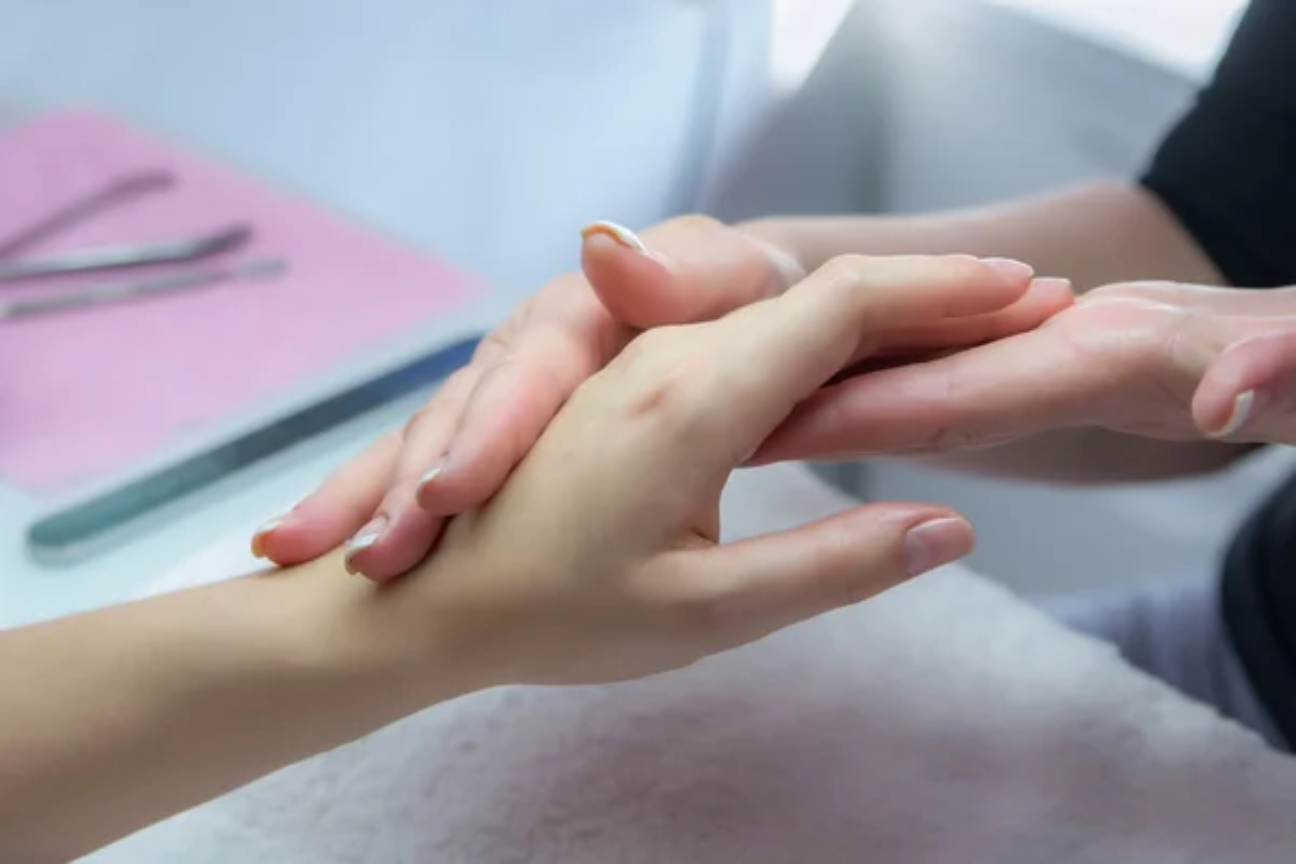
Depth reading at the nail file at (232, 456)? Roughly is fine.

0.62 m.

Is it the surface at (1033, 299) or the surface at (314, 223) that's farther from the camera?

The surface at (314, 223).

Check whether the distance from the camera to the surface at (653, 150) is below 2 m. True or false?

True.

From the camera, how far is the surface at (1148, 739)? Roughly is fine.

0.54 m.

